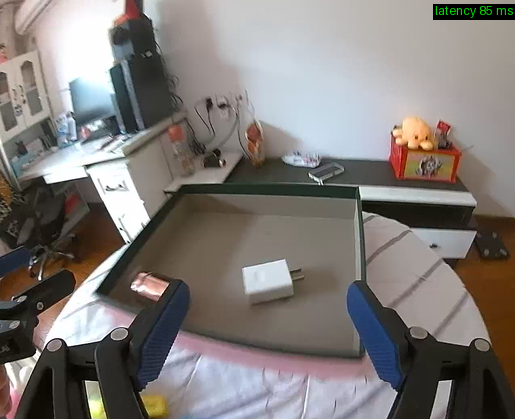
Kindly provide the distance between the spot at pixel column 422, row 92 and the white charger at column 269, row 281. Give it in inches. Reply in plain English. Around 47.6 in.
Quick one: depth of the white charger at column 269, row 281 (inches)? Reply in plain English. I'd estimate 10.0 in.
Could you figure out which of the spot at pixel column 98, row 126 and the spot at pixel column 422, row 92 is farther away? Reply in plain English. The spot at pixel column 98, row 126 sits farther back.
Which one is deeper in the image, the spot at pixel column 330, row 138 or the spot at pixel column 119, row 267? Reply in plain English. Farther: the spot at pixel column 330, row 138
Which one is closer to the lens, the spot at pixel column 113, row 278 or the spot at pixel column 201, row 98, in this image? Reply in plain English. That would be the spot at pixel column 113, row 278.
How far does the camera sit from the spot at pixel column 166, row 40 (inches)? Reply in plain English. The depth is 42.1 in.
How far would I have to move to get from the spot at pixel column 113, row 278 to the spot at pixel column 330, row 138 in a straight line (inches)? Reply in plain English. Just about 46.3 in.
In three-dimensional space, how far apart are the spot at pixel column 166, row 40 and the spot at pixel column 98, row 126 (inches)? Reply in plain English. approx 32.0 in
